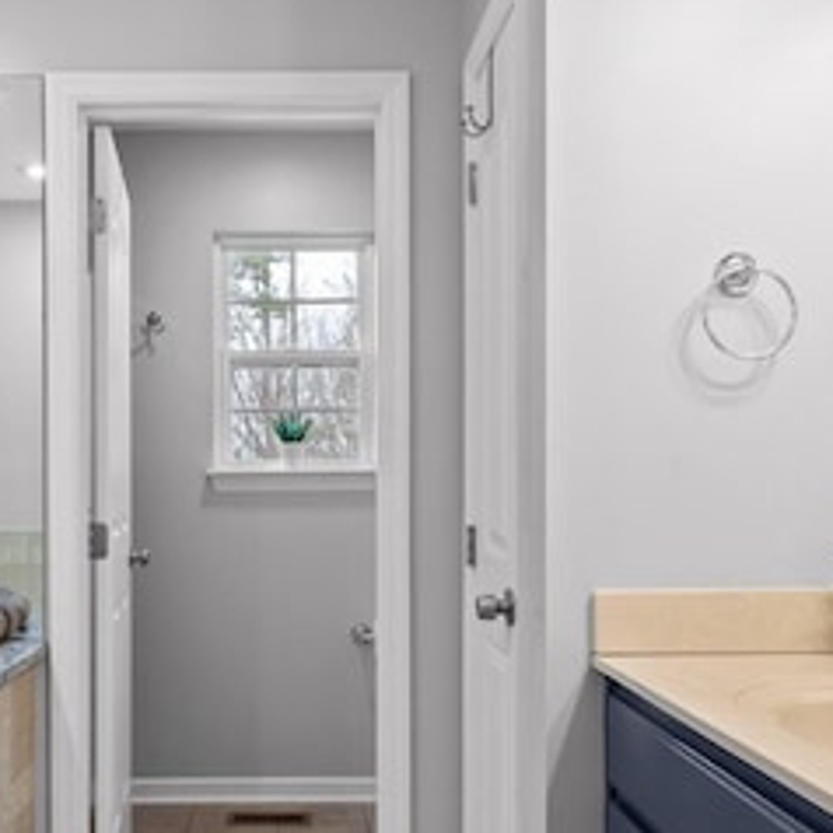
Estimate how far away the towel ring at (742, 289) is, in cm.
186.7
